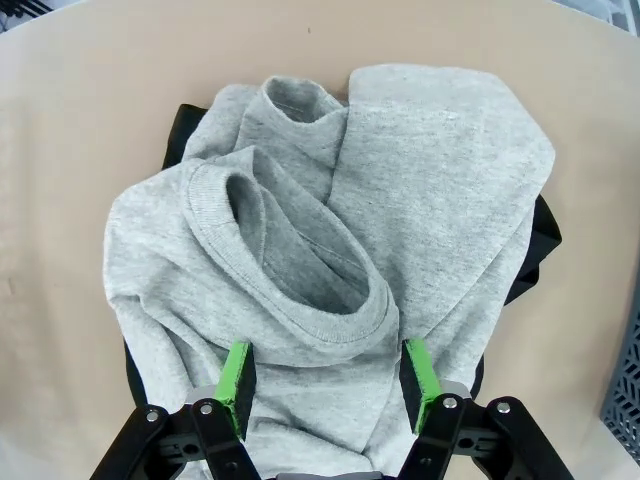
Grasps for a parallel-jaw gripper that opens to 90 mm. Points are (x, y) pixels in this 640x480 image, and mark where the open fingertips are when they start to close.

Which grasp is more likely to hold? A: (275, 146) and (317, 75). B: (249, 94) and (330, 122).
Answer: A

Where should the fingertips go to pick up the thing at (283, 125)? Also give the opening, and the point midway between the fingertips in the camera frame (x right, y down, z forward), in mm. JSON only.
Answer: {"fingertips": [[269, 154], [321, 68]], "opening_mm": 41, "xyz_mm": [-9, -52, 137]}

